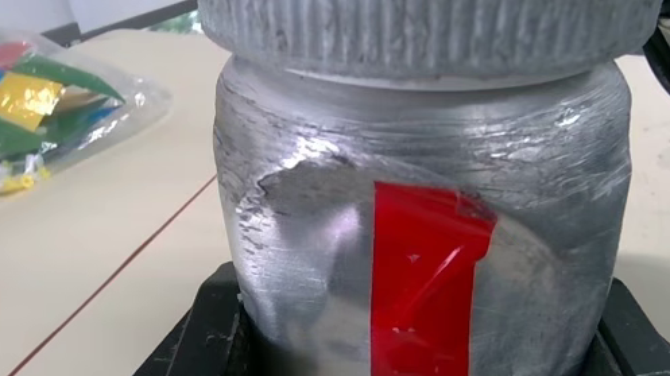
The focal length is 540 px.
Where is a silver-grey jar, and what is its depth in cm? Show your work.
Position in the image: (414, 306)
Edges: (227, 227), (619, 227)
Size in the image = 619 − 227 = 392 px
Real size ≈ 4.6 cm
Distance from the camera = focal length × real size / size in the image = 540 × 4.6 / 392 = 6.3 cm
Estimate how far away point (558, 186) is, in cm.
5.5
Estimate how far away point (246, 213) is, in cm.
6.2
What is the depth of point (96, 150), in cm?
39.3
